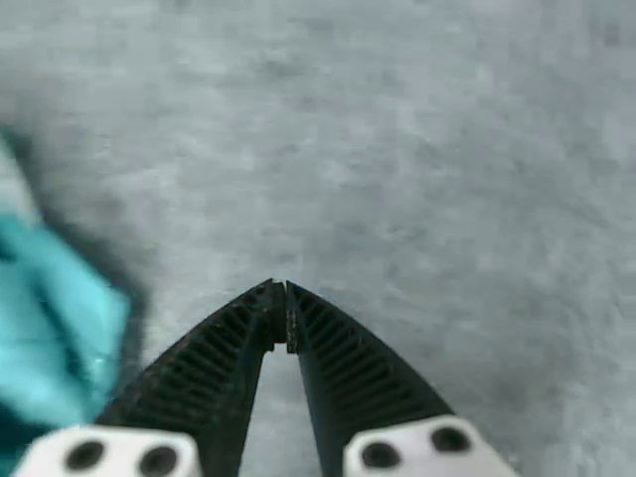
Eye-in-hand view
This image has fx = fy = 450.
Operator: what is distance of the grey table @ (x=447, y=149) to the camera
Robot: 0.148 m
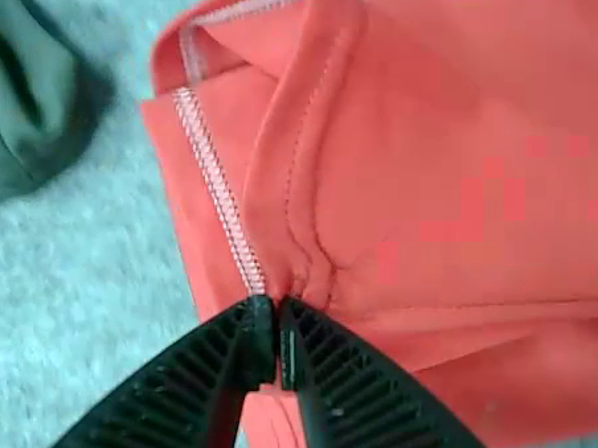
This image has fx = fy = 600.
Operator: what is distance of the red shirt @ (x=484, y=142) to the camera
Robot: 0.166 m
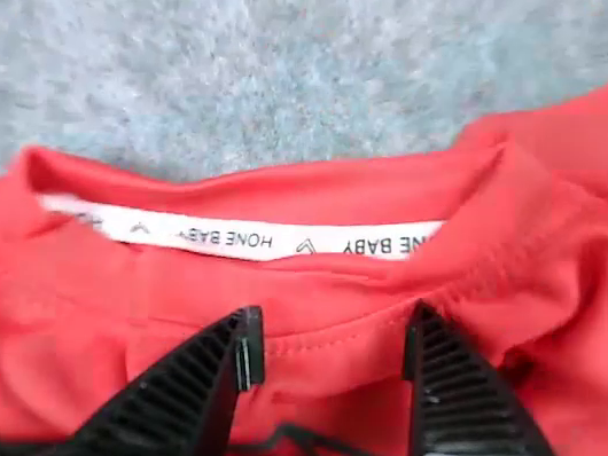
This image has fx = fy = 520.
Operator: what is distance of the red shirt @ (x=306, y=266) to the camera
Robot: 0.143 m
